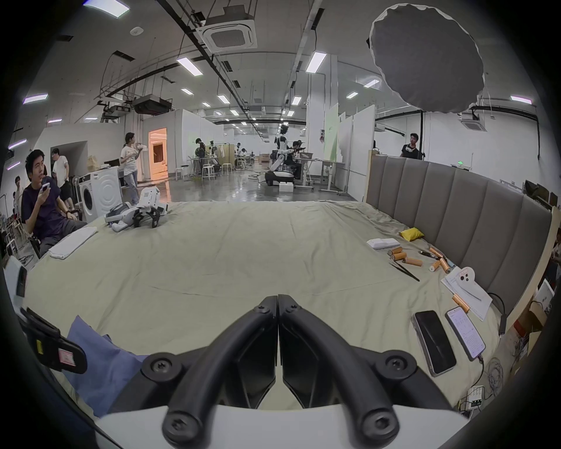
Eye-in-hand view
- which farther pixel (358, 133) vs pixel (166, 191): pixel (166, 191)
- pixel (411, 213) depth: 0.65 metres
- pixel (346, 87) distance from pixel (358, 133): 4.49 metres
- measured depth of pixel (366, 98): 5.30 metres
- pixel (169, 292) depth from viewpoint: 0.31 metres
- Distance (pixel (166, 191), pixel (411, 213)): 4.91 metres
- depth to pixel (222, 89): 5.08 metres
